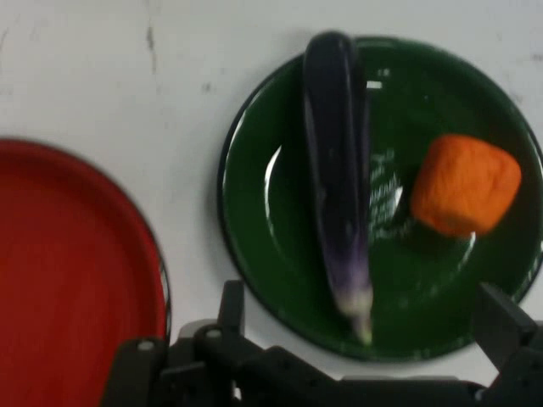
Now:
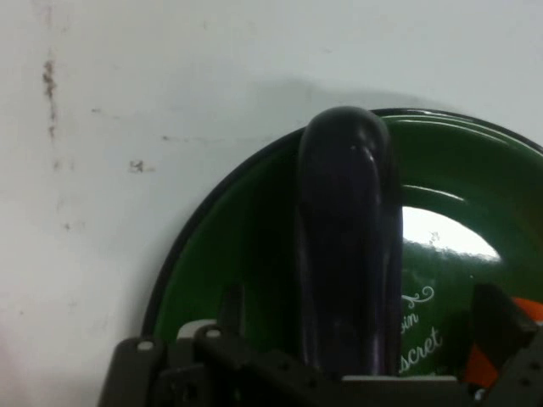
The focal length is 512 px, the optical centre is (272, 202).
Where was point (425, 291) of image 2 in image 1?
[389, 153]
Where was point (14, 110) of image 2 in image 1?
[130, 58]
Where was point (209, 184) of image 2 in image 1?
[251, 96]
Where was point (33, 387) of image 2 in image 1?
[153, 216]
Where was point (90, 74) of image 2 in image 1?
[174, 34]
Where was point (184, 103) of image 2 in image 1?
[233, 49]
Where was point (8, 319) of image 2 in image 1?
[135, 178]
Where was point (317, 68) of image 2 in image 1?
[317, 22]
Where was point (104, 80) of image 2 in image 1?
[183, 37]
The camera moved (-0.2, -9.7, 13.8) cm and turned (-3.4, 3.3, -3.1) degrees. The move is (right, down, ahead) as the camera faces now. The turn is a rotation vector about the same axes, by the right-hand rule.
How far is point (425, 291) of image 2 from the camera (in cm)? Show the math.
In image 1: (389, 153)
Lens distortion: small
Corrected for the turn = (389, 153) rotated by (3.4, -3.3, 3.1) degrees = (362, 128)
Parallax in y = 128 - 291 = -163 px
Pixels from centre = 128 - 202 = -74 px
Depth = (focal length * move down - pixels from centre * move ahead) / parallax = (512 * (-9.7) - (-74) * 13.8) / (-163) = (-4966.4 - (-1021.2)) / (-163) = -3945.2 / (-163) = 24.2 cm
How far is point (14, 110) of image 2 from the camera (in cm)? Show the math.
In image 1: (130, 58)
Lens distortion: small
Corrected for the turn = (130, 58) rotated by (3.4, -3.3, 3.1) degrees = (104, 13)
Parallax in y = 13 - 110 = -97 px
Pixels from centre = 13 - 202 = -189 px
Depth = (focal length * move down - pixels from centre * move ahead) / parallax = (512 * (-9.7) - (-189) * 13.8) / (-97) = (-4966.4 - (-2608.2)) / (-97) = -2358.2 / (-97) = 24.3 cm
